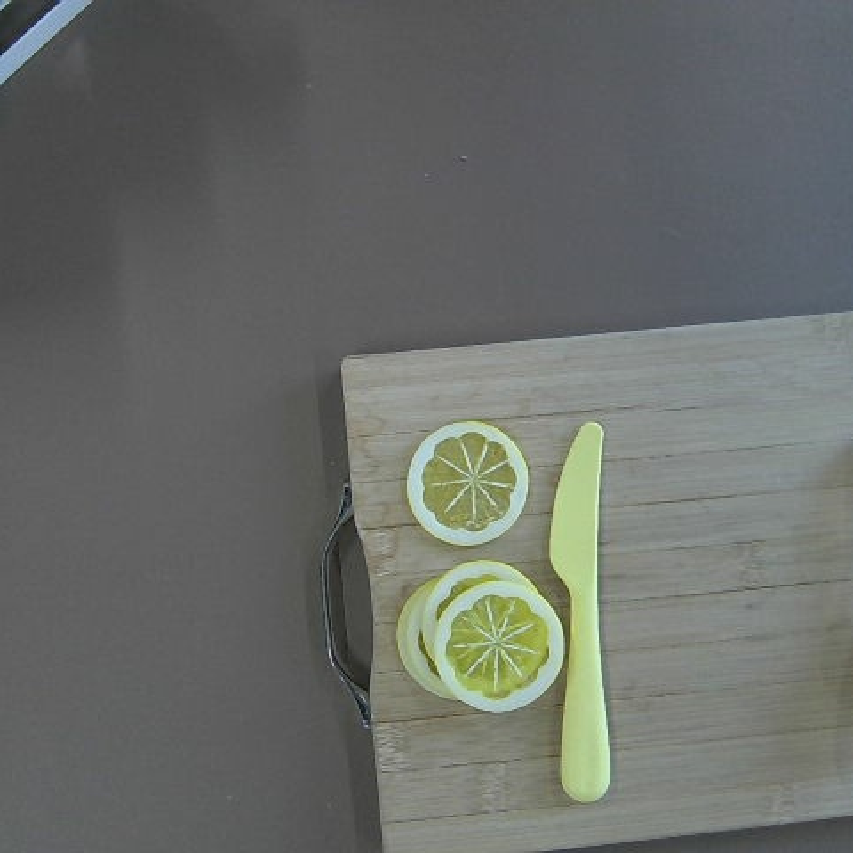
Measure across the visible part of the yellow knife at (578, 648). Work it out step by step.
Real span ~ 16.5 cm
Edges: (575, 440), (581, 800)
Apparent span = sqrt((581 - 575)**2 + (800 - 440)**2) = 360 px
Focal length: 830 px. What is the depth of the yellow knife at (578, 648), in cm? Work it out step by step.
Depth = focal length * real span / apparent span = 830 * 16.5 / 360 = 38.0 cm
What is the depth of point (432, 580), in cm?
38.6
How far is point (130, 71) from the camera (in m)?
0.43
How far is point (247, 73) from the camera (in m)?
0.44
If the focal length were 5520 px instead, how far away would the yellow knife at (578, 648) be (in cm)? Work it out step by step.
Depth = focal length * real span / apparent span = 5520 * 16.5 / 360 = 253.0 cm
